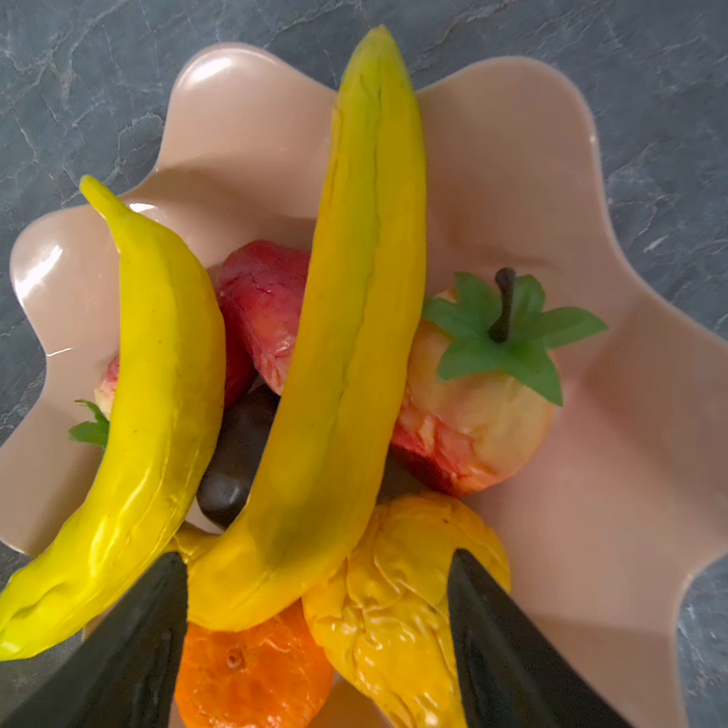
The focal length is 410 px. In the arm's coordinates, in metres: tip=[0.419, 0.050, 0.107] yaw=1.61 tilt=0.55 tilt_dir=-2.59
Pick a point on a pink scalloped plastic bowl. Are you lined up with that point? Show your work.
Pink scalloped plastic bowl: at (689, 441)
Spot straight below the gripper: (337, 552)
Gap right in the picture ≈ 0.090 m
Gap up in the picture ≈ 0.029 m
Picture right, in the arm's axes = (cos(yaw), sin(yaw)) = (cos(1.61), sin(1.61)) = (-0.039, 0.999)
Picture up, in the arm's axes = (-sin(yaw), cos(yaw)) = (-0.999, -0.039)
Move = gap right * picture right + gap up * picture up = 0.090 * (-0.039, 0.999) + 0.029 * (-0.999, -0.039) = (-0.032, 0.089) m
Goal = tip + move = (0.419, 0.050) + (-0.032, 0.089) = (0.387, 0.139) m
Length of the move = sqrt((-0.032)^2 + 0.089^2) = 0.095 m
Lined up (within 0.02 m)? 0.095 >= 0.02, so no
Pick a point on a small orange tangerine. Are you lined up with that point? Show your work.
Small orange tangerine: at (248, 668)
Spot straight below the gripper: (337, 552)
Gap right in the picture ≈ -0.035 m
Gap up in the picture ≈ -0.049 m
Picture right, in the arm's axes = (cos(yaw), sin(yaw)) = (cos(1.61), sin(1.61)) = (-0.039, 0.999)
Picture up, in the arm's axes = (-sin(yaw), cos(yaw)) = (-0.999, -0.039)
Move = gap right * picture right + gap up * picture up = -0.035 * (-0.039, 0.999) + (-0.049) * (-0.999, -0.039) = (0.050, -0.033) m
Goal = tip + move = (0.419, 0.050) + (0.050, -0.033) = (0.469, 0.017) m
Length of the move = sqrt(0.050^2 + (-0.033)^2) = 0.060 m
Lined up (within 0.02 m)? 0.060 >= 0.02, so no
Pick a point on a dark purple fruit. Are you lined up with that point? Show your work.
Dark purple fruit: at (236, 460)
Spot straight below the gripper: (337, 552)
Gap right in the picture ≈ -0.043 m
Gap up in the picture ≈ 0.015 m
Picture right, in the arm's axes = (cos(yaw), sin(yaw)) = (cos(1.61), sin(1.61)) = (-0.039, 0.999)
Picture up, in the arm's axes = (-sin(yaw), cos(yaw)) = (-0.999, -0.039)
Move = gap right * picture right + gap up * picture up = -0.043 * (-0.039, 0.999) + 0.015 * (-0.999, -0.039) = (-0.013, -0.044) m
Goal = tip + move = (0.419, 0.050) + (-0.013, -0.044) = (0.406, 0.006) m
Length of the move = sqrt((-0.013)^2 + (-0.044)^2) = 0.046 m
Lined up (within 0.02 m)? 0.046 >= 0.02, so no
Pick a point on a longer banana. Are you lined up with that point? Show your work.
Longer banana: at (349, 378)
Spot straight below the gripper: (337, 552)
Gap right in the picture ≈ 0.006 m
Gap up in the picture ≈ 0.045 m
Picture right, in the arm's axes = (cos(yaw), sin(yaw)) = (cos(1.61), sin(1.61)) = (-0.039, 0.999)
Picture up, in the arm's axes = (-sin(yaw), cos(yaw)) = (-0.999, -0.039)
Move = gap right * picture right + gap up * picture up = 0.006 * (-0.039, 0.999) + 0.045 * (-0.999, -0.039) = (-0.045, 0.004) m
Goal = tip + move = (0.419, 0.050) + (-0.045, 0.004) = (0.374, 0.054) m
Length of the move = sqrt((-0.045)^2 + 0.004^2) = 0.045 m
Lined up (within 0.02 m)? 0.045 >= 0.02, so no
